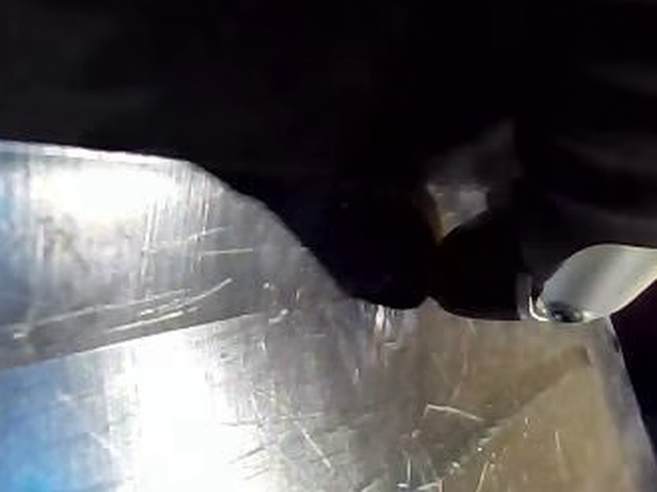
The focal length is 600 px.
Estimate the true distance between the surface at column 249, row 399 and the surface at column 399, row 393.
1.2 inches
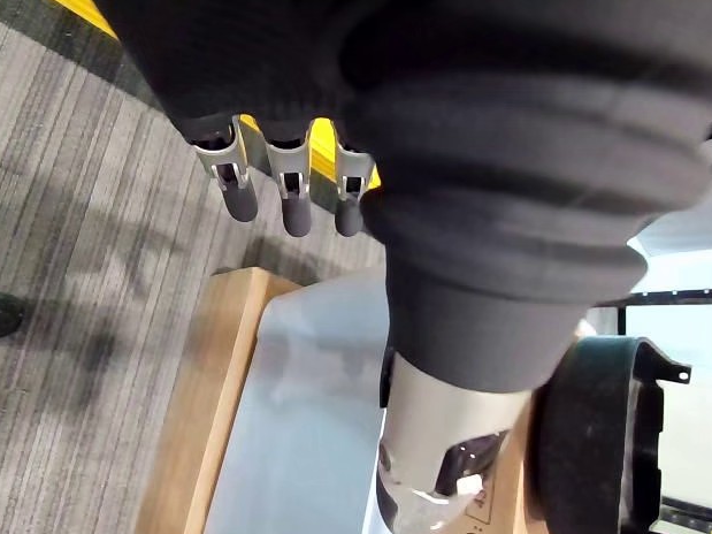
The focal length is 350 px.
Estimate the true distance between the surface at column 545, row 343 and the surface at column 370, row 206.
1.9 inches
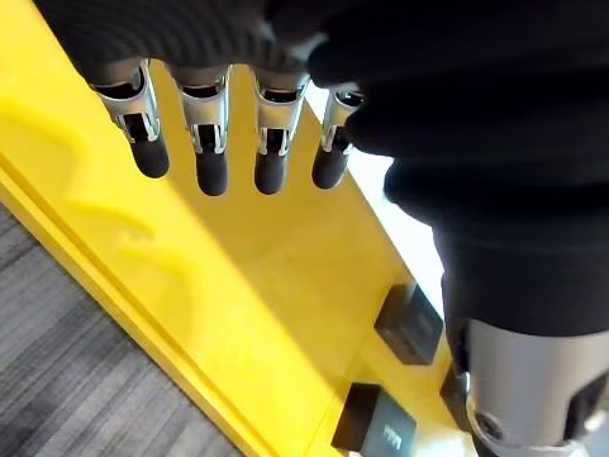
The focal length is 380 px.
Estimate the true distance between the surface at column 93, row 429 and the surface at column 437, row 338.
22.5 inches
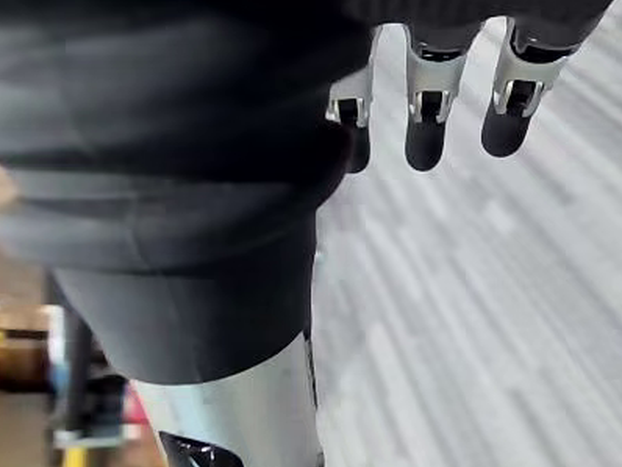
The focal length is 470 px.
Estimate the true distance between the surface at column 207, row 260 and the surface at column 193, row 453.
1.4 inches
